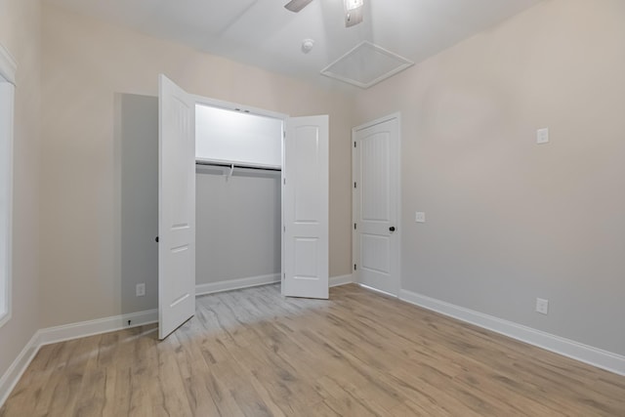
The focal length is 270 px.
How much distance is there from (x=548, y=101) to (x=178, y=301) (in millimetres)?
3837

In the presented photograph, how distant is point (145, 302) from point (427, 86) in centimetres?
397

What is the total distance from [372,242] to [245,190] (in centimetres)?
206

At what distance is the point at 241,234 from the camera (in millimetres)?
4102

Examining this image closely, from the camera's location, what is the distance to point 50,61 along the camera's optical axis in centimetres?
240

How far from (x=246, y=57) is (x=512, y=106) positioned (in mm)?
2908

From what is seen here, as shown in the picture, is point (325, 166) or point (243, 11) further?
point (325, 166)

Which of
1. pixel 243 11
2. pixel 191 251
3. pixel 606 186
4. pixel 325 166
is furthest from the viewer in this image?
pixel 325 166

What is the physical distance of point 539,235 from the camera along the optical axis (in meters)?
2.39

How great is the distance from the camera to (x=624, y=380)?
1.88m

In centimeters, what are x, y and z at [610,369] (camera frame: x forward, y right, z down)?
(199, 219, 118)

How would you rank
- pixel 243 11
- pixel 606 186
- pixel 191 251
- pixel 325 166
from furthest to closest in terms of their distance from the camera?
pixel 325 166
pixel 191 251
pixel 243 11
pixel 606 186

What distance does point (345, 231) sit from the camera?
429 cm

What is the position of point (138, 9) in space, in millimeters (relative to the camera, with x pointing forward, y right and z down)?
(2469, -1585, -1812)

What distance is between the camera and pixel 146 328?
2.67 m

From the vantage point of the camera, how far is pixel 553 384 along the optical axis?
184cm

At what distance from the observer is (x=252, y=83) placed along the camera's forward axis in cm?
351

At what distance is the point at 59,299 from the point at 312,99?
3.69 meters

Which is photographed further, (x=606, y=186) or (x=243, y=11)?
(x=243, y=11)

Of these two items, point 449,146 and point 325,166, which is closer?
point 449,146

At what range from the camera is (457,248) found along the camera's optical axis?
118 inches

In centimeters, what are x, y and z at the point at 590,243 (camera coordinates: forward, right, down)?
(212, 217, 28)

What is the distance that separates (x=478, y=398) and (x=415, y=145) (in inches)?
104
